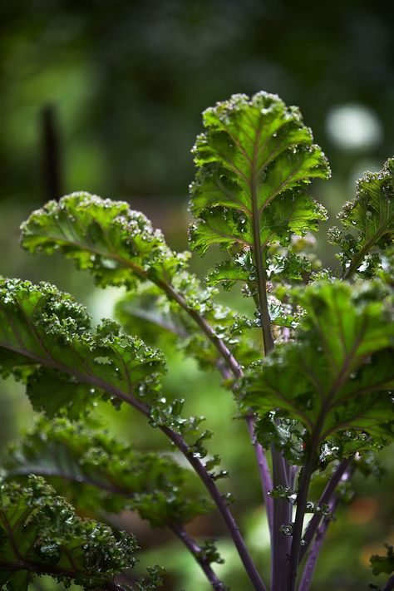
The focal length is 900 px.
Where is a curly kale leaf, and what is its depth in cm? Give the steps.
Pixel: (132, 268)
Edges: (47, 204), (248, 358)
Span in pixels = √((248 − 47)² + (358 − 204)²) = 253 px
Actual span ≈ 21.0 cm
Distance = focal length × actual span ÷ span in pixels = 900 × 21.0 ÷ 253 = 74.7 cm
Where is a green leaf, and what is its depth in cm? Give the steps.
Pixel: (106, 473)
Edges: (12, 446), (209, 508)
Span in pixels = √((209 − 12)² + (508 − 446)²) = 207 px
Actual span ≈ 19.9 cm
Distance = focal length × actual span ÷ span in pixels = 900 × 19.9 ÷ 207 = 86.5 cm
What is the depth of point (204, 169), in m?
0.662
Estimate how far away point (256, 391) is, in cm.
61.4
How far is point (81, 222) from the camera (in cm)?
73.6
